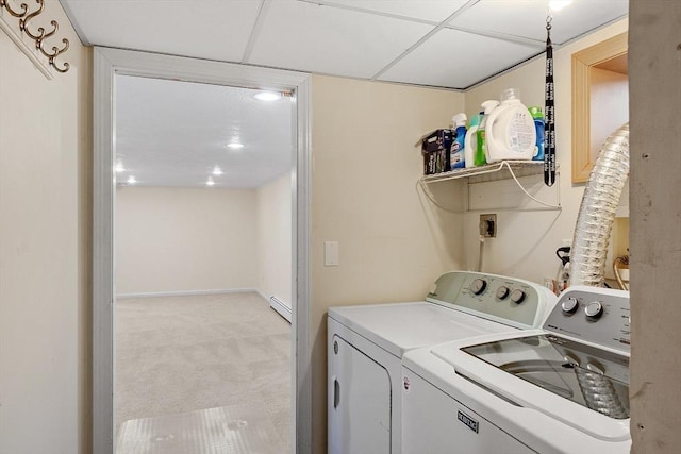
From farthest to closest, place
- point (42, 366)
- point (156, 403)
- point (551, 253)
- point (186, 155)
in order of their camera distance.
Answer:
point (186, 155) > point (156, 403) > point (551, 253) > point (42, 366)

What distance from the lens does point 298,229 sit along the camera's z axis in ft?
6.45

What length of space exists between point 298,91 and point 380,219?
758 millimetres

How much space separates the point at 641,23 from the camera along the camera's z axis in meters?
0.40

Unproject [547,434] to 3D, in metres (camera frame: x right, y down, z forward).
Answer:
(0.40, 0.40, 0.77)

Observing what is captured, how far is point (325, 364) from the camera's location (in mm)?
2006

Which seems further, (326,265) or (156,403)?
(156,403)

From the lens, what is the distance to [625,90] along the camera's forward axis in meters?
1.57

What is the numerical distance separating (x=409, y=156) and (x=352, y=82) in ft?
1.59

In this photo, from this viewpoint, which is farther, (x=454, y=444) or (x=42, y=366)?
(x=42, y=366)

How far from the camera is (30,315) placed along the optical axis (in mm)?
1083

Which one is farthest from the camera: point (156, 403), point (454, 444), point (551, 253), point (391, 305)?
point (156, 403)

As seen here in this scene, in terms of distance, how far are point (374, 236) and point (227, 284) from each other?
7011mm

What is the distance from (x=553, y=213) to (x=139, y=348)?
4398mm

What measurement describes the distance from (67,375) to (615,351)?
1.80 metres

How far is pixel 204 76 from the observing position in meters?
1.80

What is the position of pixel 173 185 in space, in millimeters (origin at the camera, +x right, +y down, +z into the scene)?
(-3208, -799, 7719)

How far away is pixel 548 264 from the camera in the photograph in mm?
1729

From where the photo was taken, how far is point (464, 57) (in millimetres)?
1781

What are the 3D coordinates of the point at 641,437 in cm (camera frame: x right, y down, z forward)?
(30, 21, 40)

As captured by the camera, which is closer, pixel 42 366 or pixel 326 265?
pixel 42 366

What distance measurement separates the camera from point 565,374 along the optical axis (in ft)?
3.48

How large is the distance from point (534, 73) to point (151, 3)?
1561mm
